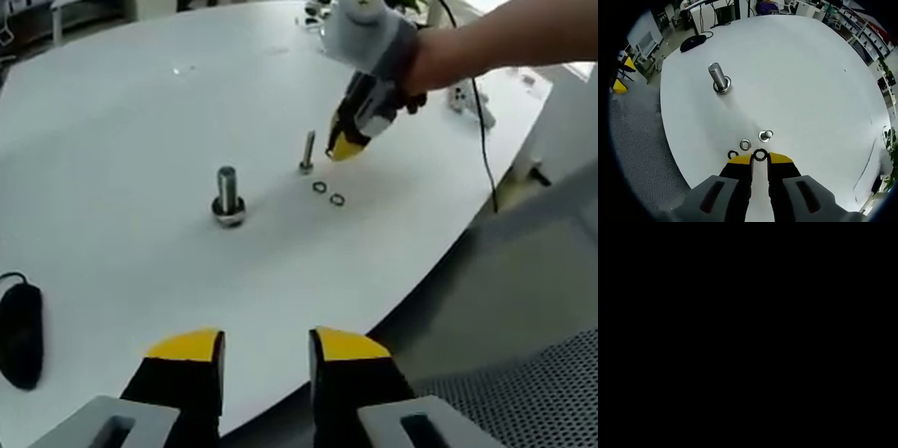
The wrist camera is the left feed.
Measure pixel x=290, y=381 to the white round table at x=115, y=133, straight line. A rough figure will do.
43 centimetres

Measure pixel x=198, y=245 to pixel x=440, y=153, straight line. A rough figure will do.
41 centimetres

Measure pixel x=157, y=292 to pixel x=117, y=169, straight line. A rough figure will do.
20 centimetres

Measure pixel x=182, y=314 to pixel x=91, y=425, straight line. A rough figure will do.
22 centimetres

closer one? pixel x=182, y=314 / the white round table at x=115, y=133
pixel x=182, y=314

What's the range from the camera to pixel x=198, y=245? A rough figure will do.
31 centimetres

